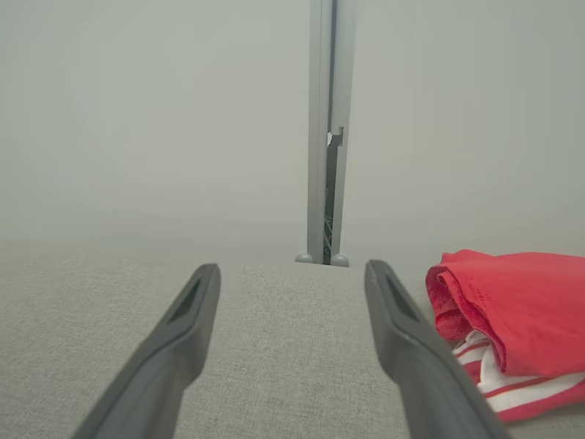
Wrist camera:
what depth is the spot at pixel (209, 10) at
[1] 632mm
[2] 178mm
[3] 335mm
=> [1]
What's the distance from my viewpoint to the spot at pixel (184, 102)?
[1] 689mm
[2] 1429mm
=> [1]
Find the depth of the spot at pixel (297, 2).
[1] 609mm
[2] 1019mm
=> [1]
